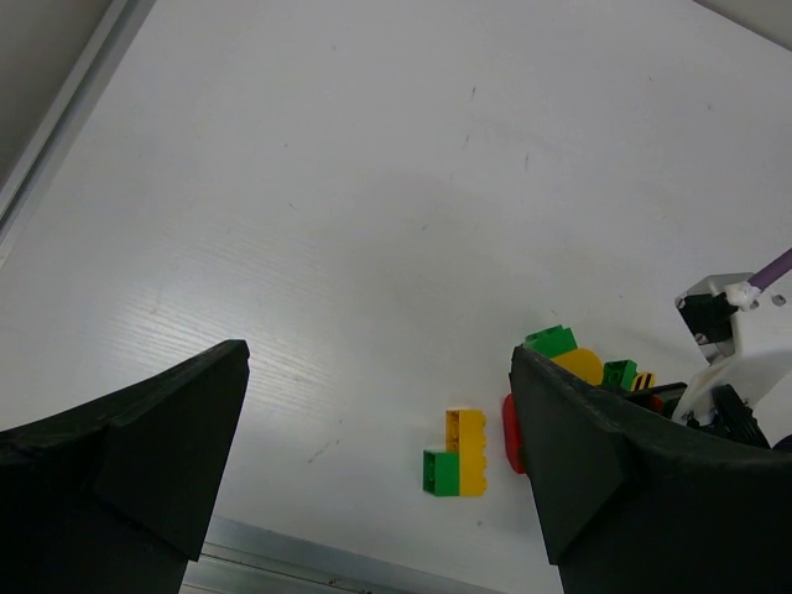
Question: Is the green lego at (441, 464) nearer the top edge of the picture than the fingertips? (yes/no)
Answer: No.

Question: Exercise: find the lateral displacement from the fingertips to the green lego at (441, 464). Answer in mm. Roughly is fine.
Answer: Estimate: 39mm to the right.

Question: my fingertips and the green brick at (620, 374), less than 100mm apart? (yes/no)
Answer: No.

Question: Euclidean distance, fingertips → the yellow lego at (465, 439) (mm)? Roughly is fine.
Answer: roughly 244mm

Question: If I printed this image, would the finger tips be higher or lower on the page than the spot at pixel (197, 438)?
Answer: The finger tips are higher in the image.

